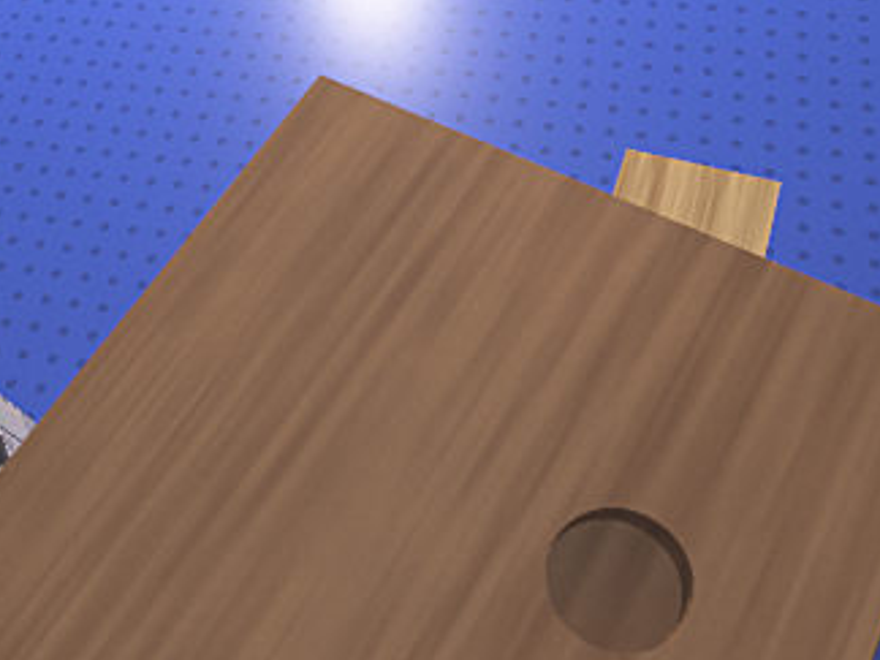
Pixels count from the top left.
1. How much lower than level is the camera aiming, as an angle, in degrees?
62 deg.
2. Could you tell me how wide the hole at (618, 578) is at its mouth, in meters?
0.024m.
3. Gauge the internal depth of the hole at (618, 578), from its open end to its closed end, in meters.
0.008m.
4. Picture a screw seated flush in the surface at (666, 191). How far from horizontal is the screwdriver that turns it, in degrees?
90 deg.
